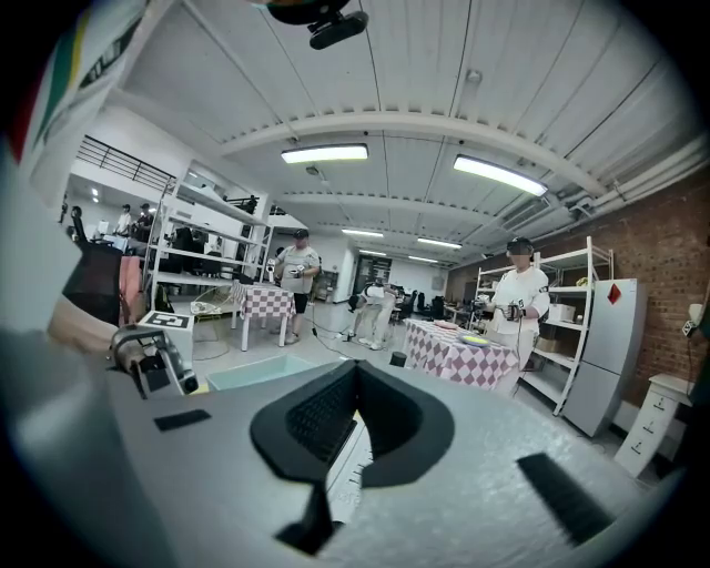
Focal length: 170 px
Between the surface at (270, 166) and the surface at (442, 255), the one more in the foreground is the surface at (270, 166).
Between the surface at (235, 253) and the surface at (282, 327), the one more in the foreground is the surface at (282, 327).
Between the surface at (436, 254) and the surface at (293, 343), the one more in the foreground is the surface at (293, 343).
Relative to the camera, the surface at (274, 156) sits at a depth of 2.35 m.
Straight-line distance, the surface at (436, 254) to the surface at (282, 327): 5.23 m.
